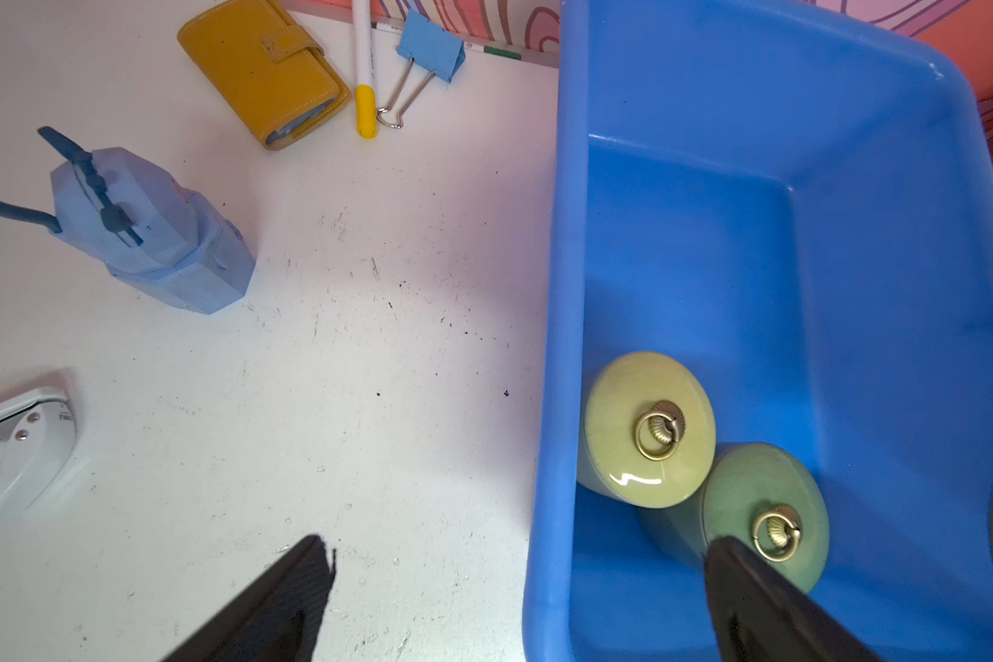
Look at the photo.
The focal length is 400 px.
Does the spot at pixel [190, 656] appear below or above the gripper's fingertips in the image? Below.
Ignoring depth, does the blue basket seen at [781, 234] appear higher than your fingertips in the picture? Yes.
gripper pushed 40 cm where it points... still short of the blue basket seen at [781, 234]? No.
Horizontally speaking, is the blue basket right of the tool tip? Yes.
